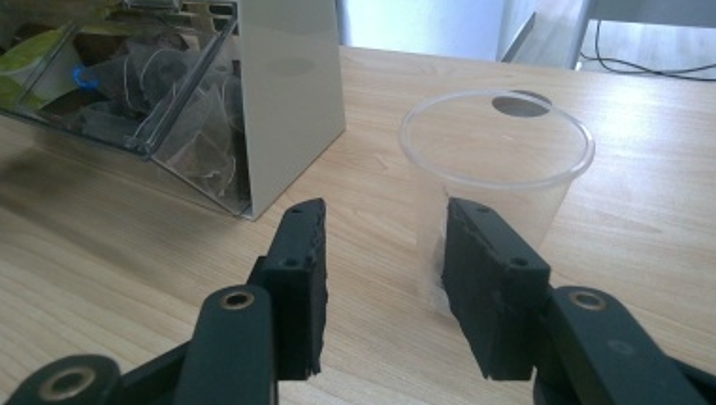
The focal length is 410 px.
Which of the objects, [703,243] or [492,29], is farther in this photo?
[492,29]

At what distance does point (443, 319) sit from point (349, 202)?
0.10 m

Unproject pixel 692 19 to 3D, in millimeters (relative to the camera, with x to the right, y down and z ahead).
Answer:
(1111, -608, 1381)

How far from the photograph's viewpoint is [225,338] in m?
0.06

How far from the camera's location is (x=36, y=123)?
22.8 centimetres

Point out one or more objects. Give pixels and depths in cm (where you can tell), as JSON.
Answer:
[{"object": "empty clear plastic cup", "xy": [494, 161]}, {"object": "beige side wall", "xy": [291, 76], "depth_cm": 26.1}]

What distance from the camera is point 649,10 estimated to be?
140.7cm

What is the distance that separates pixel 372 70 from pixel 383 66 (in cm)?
1.5

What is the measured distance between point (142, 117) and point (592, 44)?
2109 millimetres

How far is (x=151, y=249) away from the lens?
0.833 ft

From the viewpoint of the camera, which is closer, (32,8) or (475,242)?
(475,242)

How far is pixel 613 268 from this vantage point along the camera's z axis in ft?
0.72

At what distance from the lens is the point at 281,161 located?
0.28 m

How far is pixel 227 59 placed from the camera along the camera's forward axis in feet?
0.72

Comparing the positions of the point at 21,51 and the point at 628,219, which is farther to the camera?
the point at 21,51

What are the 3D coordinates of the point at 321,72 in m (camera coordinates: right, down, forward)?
(-0.026, -0.092, 0.291)

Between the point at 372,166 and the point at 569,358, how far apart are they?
250mm

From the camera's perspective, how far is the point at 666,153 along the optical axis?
11.49 inches
